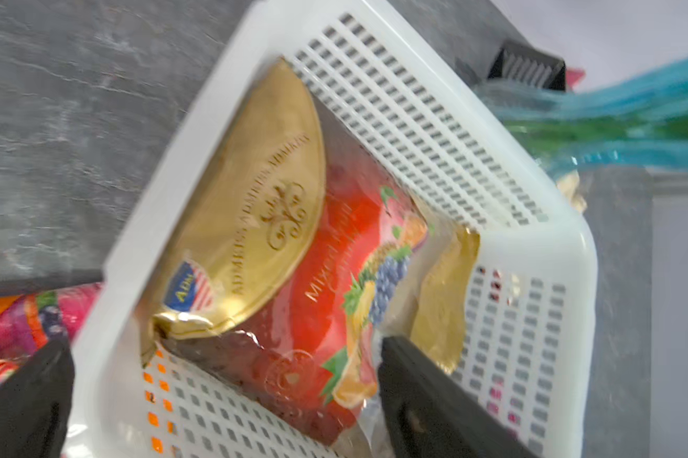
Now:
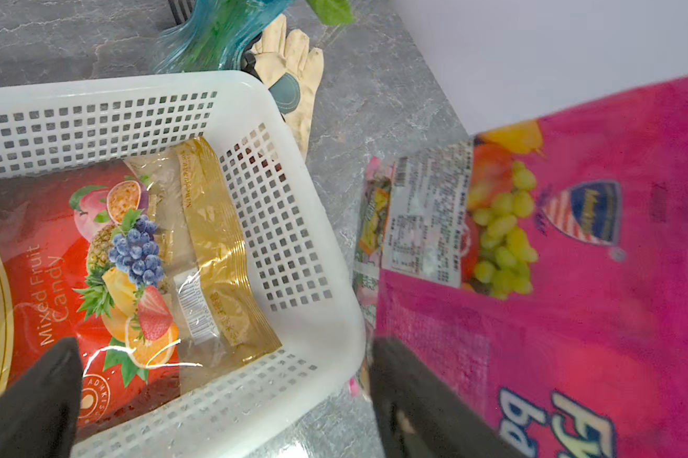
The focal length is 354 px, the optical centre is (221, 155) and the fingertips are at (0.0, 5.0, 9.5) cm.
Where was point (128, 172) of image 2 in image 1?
[413, 205]
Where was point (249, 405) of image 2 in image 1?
out of view
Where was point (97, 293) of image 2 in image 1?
[355, 293]
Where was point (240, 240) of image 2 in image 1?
[452, 358]
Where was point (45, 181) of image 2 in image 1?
[363, 151]
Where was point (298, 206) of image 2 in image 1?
[556, 379]
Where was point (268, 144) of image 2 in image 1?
[553, 310]
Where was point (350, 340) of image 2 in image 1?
out of view
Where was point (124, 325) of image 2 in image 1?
[354, 343]
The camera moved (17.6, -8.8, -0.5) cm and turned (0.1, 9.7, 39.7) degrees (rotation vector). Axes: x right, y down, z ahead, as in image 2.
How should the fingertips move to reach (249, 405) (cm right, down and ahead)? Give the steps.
In image 1: out of view, so can't triangulate
Depth by eye ≈ 25.7 cm
Right of the camera ≈ 2.0 cm
Down from the camera ≈ 17.1 cm
From the fingertips = (right, down, depth) - fingertips = (2.0, 17.1, 25.7) - (0.0, 5.0, 9.5) = (2.0, 12.1, 16.2) cm
If I closed now, would that point be between the fingertips? no
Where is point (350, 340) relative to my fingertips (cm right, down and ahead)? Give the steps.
In image 1: out of view, so can't triangulate
Depth by eye ≈ 28.3 cm
Right of the camera ≈ 10.3 cm
Down from the camera ≈ 13.9 cm
From the fingertips = (right, down, depth) - fingertips = (10.3, 13.9, 28.3) - (0.0, 5.0, 9.5) = (10.3, 8.9, 18.8) cm
If I closed now, would that point be between the fingertips? no
